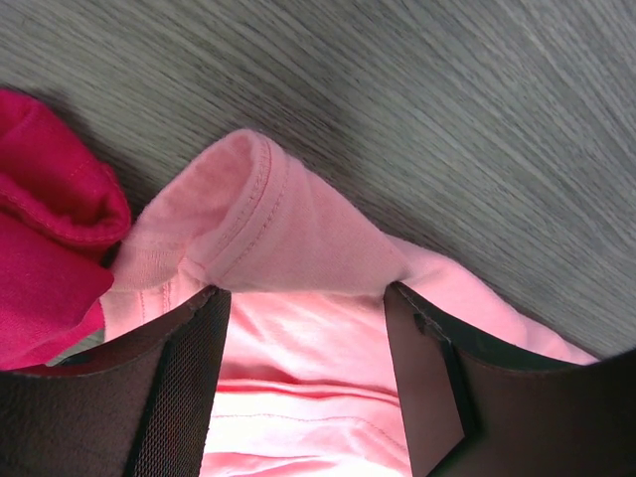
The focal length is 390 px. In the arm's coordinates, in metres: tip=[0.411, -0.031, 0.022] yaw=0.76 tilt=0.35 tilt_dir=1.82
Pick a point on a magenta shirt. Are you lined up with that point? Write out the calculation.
Magenta shirt: pixel (50, 248)
Spot straight below the gripper: (310, 288)
Error right in the picture ≈ -0.073 m
Error up in the picture ≈ 0.038 m
Picture right, in the arm's axes = (cos(yaw), sin(yaw)) = (cos(0.76), sin(0.76)) = (0.725, 0.689)
Picture up, in the arm's axes = (-sin(yaw), cos(yaw)) = (-0.689, 0.725)
Move = error right · picture right + error up · picture up = -0.073 · (0.725, 0.689) + 0.038 · (-0.689, 0.725) = (-0.079, -0.023) m
Goal = tip + move = (0.411, -0.031) + (-0.079, -0.023) = (0.332, -0.054) m
Length of the move = √((-0.079)² + (-0.023)²) = 0.082 m
Lined up (within 0.02 m)? 0.082 ≥ 0.02, so no
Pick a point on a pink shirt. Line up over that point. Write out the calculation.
Pink shirt: pixel (268, 220)
Spot straight below the gripper: (310, 288)
Error right in the picture ≈ -0.014 m
Error up in the picture ≈ 0.035 m
Picture right, in the arm's axes = (cos(yaw), sin(yaw)) = (cos(0.76), sin(0.76)) = (0.725, 0.689)
Picture up, in the arm's axes = (-sin(yaw), cos(yaw)) = (-0.689, 0.725)
Move = error right · picture right + error up · picture up = -0.014 · (0.725, 0.689) + 0.035 · (-0.689, 0.725) = (-0.034, 0.016) m
Goal = tip + move = (0.411, -0.031) + (-0.034, 0.016) = (0.377, -0.015) m
Length of the move = √((-0.034)² + 0.016²) = 0.038 m
Already lined up (within 0.02 m)? 0.038 ≥ 0.02, so no
